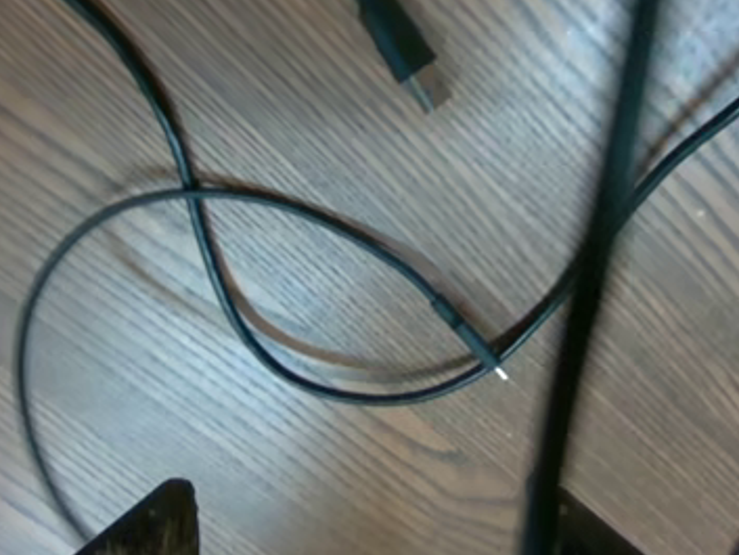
| d_depth(the surface at x=446, y=480, the surface at x=273, y=202) | 6 cm. |
| the surface at x=626, y=491 camera depth | 30 cm. |
| the surface at x=547, y=354 observed depth | 27 cm. |
| the surface at x=321, y=24 z-depth | 22 cm. |
